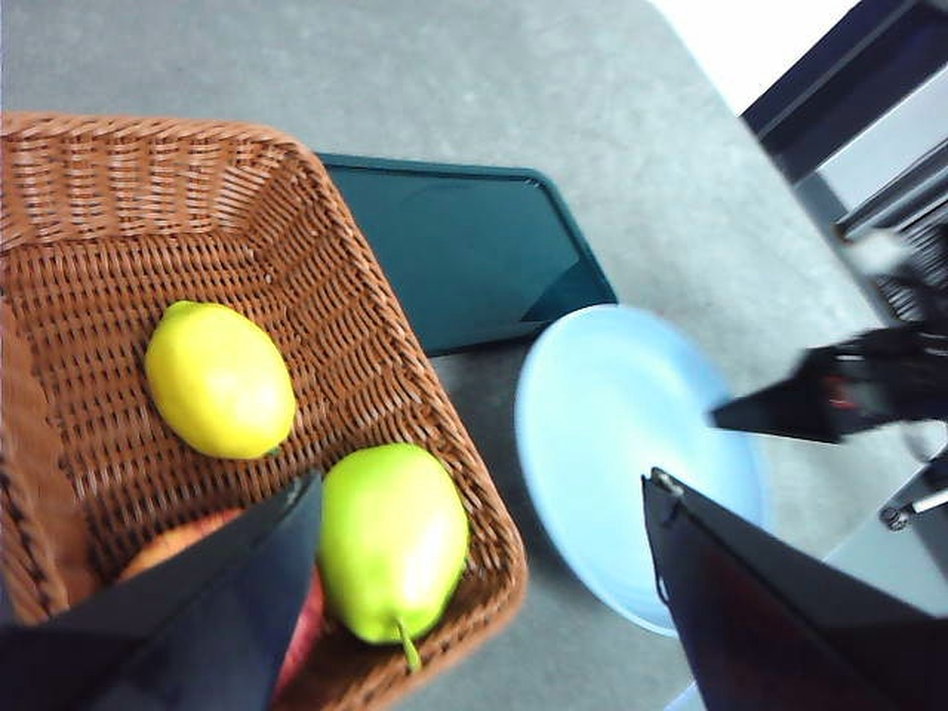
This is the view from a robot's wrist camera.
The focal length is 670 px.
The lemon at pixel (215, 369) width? 7.1cm.
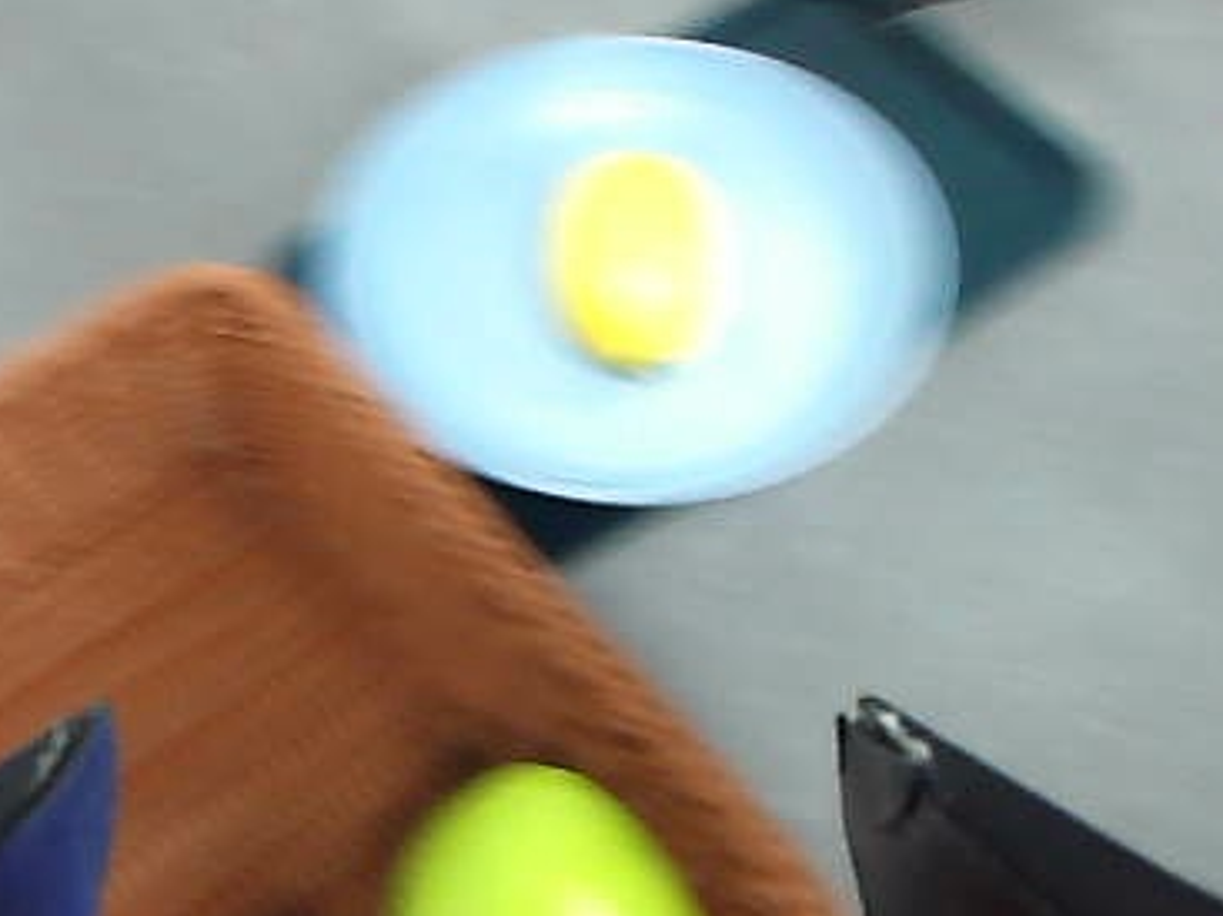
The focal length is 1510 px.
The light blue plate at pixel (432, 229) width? 23.0cm.
